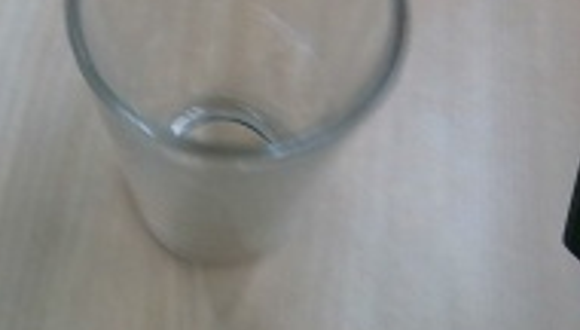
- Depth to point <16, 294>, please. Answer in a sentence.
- Point <16, 294> lies at roughly 8.0 in from the camera.
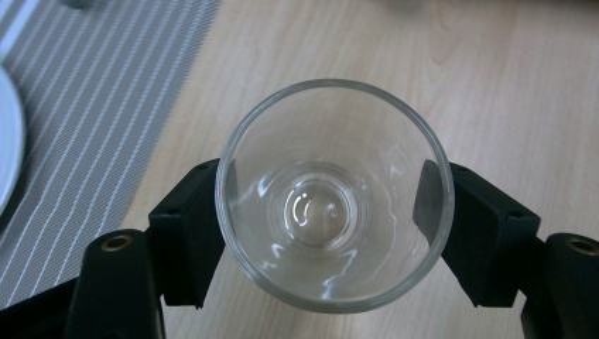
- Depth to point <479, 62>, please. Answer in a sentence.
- Point <479, 62> lies at roughly 8.6 in from the camera.
